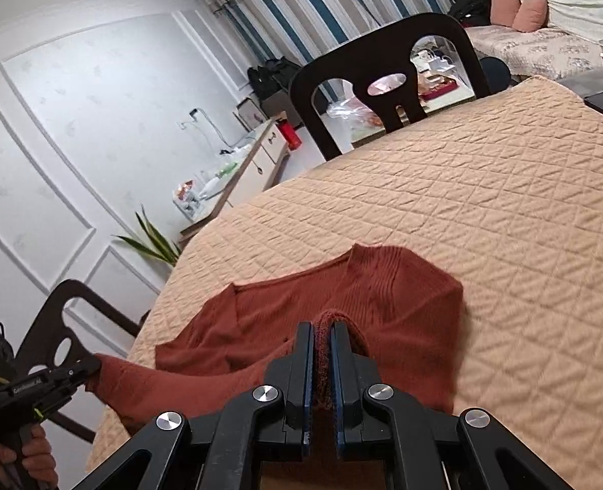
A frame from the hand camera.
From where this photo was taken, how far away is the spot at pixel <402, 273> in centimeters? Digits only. 26.7
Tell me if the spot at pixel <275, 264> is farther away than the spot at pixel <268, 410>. Yes.
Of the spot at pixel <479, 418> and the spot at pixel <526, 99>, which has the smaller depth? spot at pixel <479, 418>
